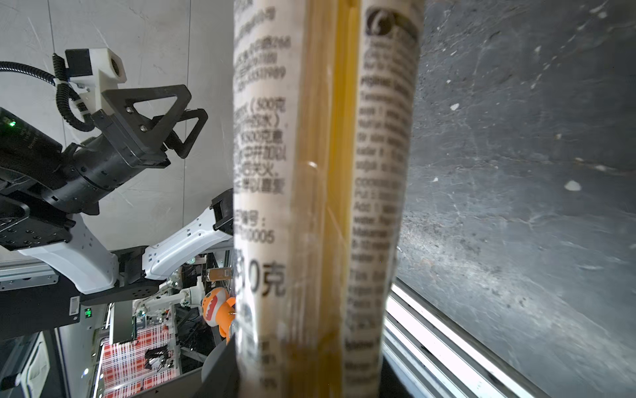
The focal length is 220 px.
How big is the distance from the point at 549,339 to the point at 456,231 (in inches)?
3.87

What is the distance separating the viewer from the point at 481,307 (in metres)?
0.216

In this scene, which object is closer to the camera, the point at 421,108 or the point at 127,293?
the point at 421,108

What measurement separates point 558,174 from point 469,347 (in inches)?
6.61

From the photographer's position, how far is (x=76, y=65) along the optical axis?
26.1 centimetres

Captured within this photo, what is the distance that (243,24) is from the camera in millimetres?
54

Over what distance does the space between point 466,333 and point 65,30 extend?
2.778 ft

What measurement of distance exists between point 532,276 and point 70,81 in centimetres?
50.9

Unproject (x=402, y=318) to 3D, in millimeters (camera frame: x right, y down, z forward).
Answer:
(123, 142, 283)

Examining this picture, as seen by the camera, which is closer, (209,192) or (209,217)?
(209,217)

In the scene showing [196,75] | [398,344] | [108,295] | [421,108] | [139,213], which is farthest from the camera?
[139,213]

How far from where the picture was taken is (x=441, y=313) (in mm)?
245

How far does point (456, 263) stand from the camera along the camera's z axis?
232 mm

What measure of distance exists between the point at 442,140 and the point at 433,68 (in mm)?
77

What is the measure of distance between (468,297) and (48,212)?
49.2 centimetres

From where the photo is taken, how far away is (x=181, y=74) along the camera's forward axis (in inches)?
23.52

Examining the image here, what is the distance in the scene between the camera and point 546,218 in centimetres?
17.9

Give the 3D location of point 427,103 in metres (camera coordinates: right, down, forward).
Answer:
(0.138, -0.102, 0.254)

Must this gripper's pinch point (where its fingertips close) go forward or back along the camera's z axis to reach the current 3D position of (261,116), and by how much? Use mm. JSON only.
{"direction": "back", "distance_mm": 44}

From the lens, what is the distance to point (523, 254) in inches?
7.51

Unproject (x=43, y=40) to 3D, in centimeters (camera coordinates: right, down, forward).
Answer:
(-53.8, -30.5, 45.8)

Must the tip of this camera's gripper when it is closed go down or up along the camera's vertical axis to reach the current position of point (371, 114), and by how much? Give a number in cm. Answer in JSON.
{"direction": "up", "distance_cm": 6.8}

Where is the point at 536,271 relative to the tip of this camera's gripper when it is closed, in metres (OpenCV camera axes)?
(0.192, 0.006, 0.090)

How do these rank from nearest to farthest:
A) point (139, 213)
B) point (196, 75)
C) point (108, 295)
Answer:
point (108, 295) → point (196, 75) → point (139, 213)

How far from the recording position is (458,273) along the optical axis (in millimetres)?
231

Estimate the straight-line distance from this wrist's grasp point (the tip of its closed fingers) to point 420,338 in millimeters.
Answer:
242

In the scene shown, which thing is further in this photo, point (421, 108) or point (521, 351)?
point (421, 108)
